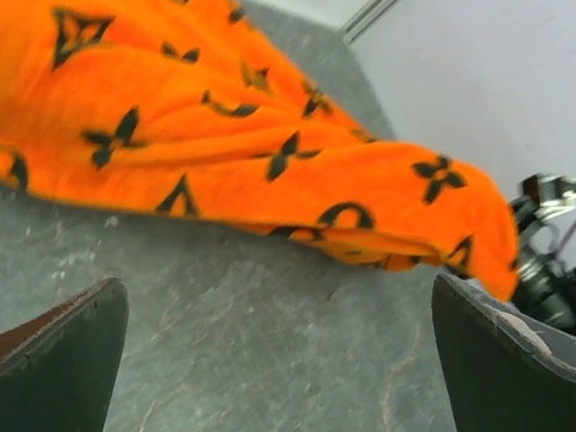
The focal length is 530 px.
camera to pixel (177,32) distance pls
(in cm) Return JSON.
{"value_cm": 47}
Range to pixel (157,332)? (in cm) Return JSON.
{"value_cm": 44}
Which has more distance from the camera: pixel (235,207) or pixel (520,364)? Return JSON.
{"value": "pixel (235,207)"}
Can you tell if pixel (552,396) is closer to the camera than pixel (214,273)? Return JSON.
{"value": true}
